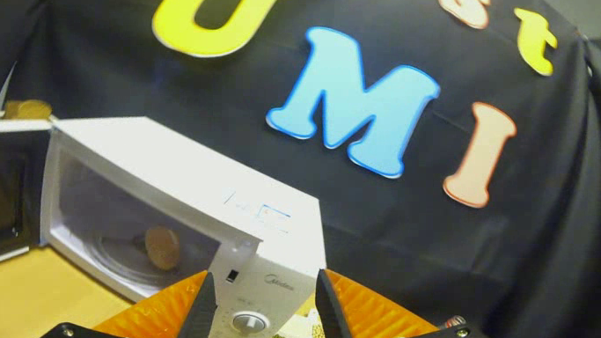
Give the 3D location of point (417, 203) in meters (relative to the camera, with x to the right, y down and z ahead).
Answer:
(0.263, 0.089, 0.585)

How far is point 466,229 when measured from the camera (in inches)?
23.18

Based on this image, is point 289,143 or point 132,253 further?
point 289,143

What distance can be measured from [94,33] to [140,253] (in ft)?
1.97

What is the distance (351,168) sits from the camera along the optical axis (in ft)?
1.88

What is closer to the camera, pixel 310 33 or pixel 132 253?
pixel 132 253

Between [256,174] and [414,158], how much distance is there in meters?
0.34

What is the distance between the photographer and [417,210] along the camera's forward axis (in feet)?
1.93

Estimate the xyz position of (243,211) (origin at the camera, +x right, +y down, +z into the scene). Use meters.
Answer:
(-0.062, 0.053, 0.299)

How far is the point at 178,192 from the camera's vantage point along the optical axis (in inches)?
10.44

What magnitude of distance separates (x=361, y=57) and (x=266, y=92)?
0.22 meters

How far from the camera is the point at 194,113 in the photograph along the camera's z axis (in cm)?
53.3

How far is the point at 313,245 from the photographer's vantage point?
0.30m

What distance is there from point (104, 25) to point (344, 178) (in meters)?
0.70

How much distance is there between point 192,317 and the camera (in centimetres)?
9.4

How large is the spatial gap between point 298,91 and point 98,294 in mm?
540

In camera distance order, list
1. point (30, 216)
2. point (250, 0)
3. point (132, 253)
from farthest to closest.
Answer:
point (250, 0) → point (132, 253) → point (30, 216)

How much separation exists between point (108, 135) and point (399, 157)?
0.53 metres

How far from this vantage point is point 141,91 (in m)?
0.51

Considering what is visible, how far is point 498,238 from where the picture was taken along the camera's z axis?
578 mm

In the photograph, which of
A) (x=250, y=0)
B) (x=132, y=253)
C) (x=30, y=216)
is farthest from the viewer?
(x=250, y=0)

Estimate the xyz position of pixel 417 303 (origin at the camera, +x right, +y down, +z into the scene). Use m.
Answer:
(0.310, 0.387, 0.601)

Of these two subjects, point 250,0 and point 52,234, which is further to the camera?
point 250,0
